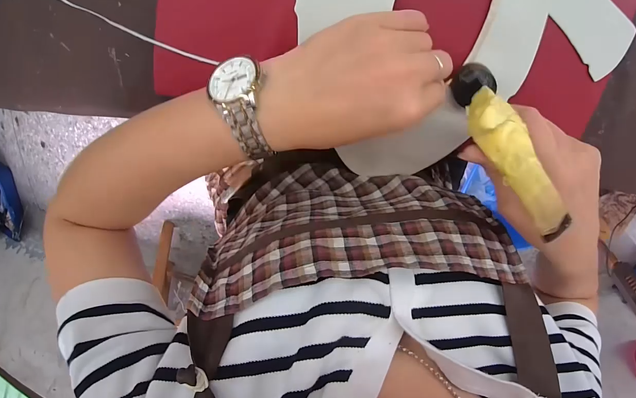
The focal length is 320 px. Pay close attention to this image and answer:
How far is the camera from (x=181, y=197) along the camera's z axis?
1192mm

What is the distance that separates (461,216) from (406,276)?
0.211ft

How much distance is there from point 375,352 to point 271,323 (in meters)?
0.07

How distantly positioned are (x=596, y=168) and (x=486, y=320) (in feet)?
0.43

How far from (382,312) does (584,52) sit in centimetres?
27.4

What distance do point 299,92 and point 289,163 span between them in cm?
15.0

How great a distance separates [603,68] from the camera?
18.8 centimetres

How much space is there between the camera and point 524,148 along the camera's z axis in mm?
140

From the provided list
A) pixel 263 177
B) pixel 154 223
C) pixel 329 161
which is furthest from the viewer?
pixel 154 223

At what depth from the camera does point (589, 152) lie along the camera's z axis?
150 millimetres

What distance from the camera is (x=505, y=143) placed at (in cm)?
14.6

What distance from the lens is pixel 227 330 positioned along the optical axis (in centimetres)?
17.0

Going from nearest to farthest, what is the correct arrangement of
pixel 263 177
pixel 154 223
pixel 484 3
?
1. pixel 484 3
2. pixel 263 177
3. pixel 154 223

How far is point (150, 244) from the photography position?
1.31 metres

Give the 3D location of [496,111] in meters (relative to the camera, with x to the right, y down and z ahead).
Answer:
(0.096, -0.047, 0.148)

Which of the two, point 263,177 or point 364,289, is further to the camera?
point 263,177

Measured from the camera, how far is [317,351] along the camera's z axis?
156mm

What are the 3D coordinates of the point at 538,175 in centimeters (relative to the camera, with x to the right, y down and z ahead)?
(11.0, -1.0, 13.1)

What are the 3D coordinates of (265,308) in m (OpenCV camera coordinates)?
(-0.032, 0.063, 0.176)

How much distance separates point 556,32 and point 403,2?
0.14 m

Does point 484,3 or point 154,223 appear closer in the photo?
point 484,3

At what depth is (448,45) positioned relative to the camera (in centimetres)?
20.0
